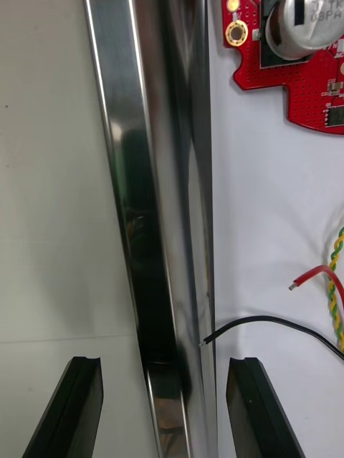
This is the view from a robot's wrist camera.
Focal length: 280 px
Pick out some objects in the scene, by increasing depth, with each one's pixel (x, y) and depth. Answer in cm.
1. red circuit board: [308, 84]; 8.3 cm
2. red wire: [306, 276]; 10.3 cm

